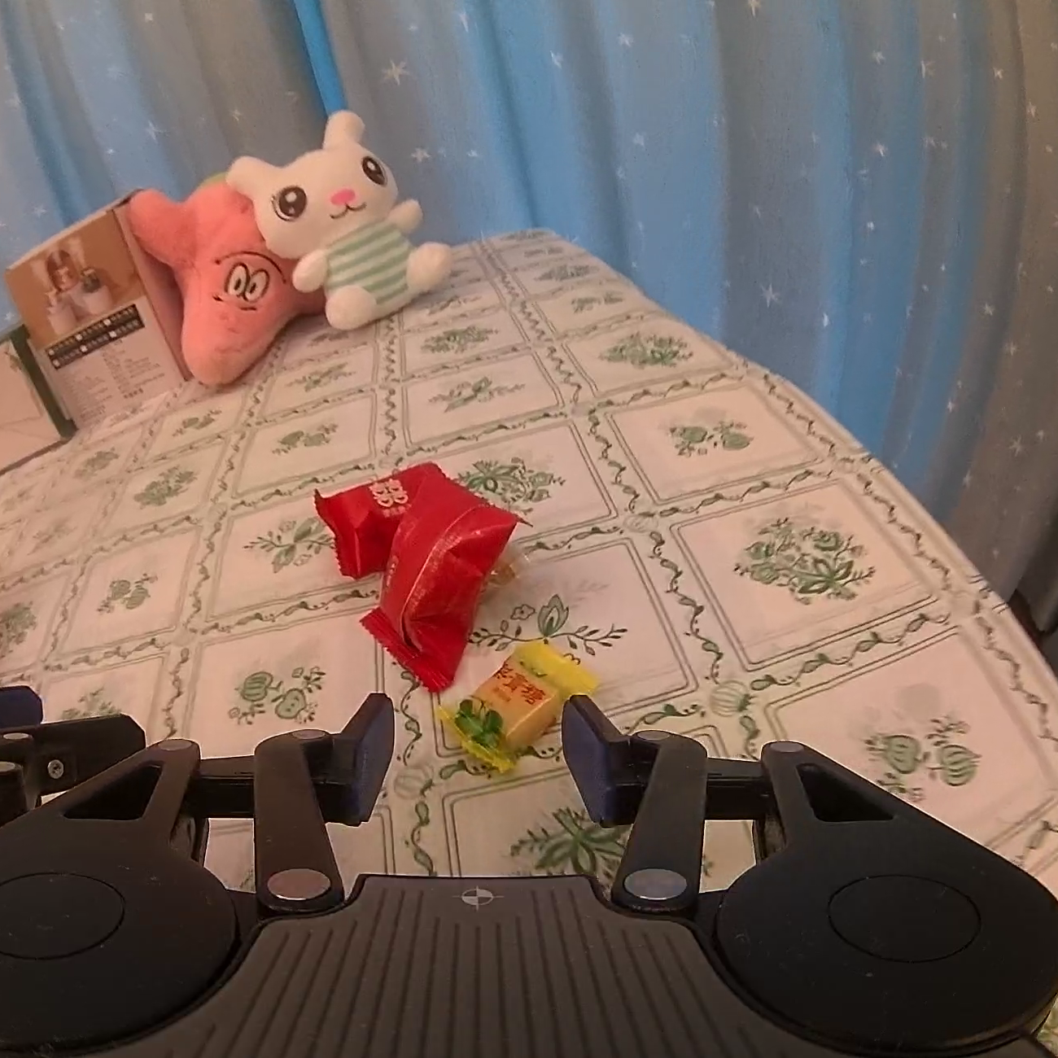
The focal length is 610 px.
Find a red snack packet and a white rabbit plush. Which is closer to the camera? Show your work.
Red snack packet: pixel (446, 587), depth ~ 19.8 cm
White rabbit plush: pixel (340, 229), depth ~ 41.0 cm
Depths: 19.8 < 41.0
Closer to the camera: red snack packet
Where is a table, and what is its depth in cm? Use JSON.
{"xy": [845, 456], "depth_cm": 23.6}
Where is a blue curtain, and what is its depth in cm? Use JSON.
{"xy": [763, 163], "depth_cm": 52.9}
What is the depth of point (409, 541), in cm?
20.3
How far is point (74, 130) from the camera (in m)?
0.547
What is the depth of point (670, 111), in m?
0.522
